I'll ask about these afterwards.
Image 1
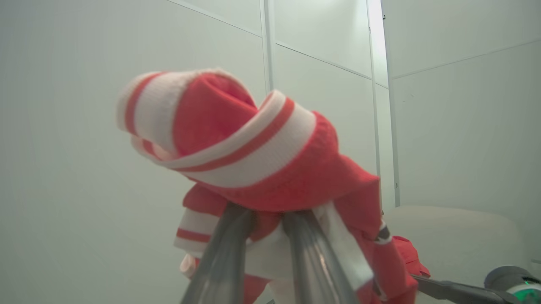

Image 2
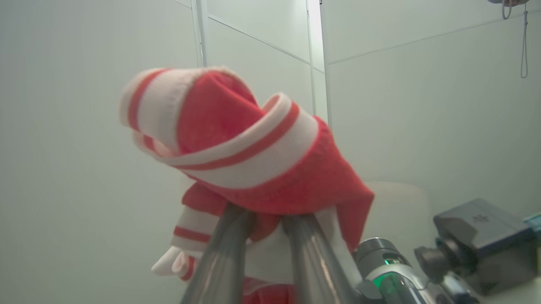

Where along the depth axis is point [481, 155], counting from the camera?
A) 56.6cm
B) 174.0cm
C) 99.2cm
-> C) 99.2cm
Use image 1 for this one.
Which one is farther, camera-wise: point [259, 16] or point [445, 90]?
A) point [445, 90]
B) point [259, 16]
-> A) point [445, 90]
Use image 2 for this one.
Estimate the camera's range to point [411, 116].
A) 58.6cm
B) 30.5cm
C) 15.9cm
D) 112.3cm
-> D) 112.3cm
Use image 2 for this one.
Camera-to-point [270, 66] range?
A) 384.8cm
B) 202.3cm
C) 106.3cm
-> C) 106.3cm
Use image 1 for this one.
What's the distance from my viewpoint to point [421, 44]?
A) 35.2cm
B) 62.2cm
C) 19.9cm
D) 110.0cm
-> D) 110.0cm
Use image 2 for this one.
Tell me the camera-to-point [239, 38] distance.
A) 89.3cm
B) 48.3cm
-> A) 89.3cm
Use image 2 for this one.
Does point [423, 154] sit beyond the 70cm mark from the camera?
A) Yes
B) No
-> A) Yes
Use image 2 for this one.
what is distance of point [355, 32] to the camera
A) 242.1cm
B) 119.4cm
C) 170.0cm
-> B) 119.4cm
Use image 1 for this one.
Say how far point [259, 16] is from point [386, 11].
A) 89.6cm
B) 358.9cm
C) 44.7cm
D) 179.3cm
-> A) 89.6cm
